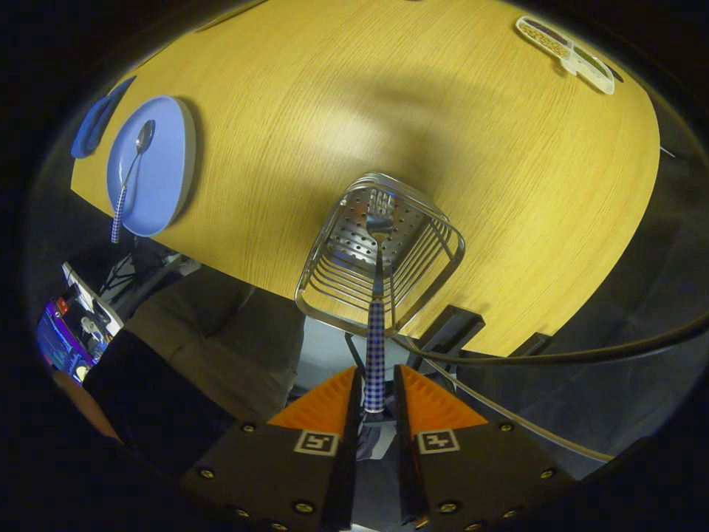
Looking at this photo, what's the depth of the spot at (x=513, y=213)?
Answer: About 19.5 centimetres.
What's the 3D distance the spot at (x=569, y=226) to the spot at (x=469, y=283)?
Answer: About 14.5 centimetres.
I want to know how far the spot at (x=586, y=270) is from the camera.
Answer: About 20.9 centimetres.
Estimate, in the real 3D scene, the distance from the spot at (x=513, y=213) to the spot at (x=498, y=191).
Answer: About 3.1 centimetres.
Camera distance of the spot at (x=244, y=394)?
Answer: About 31.1 centimetres.
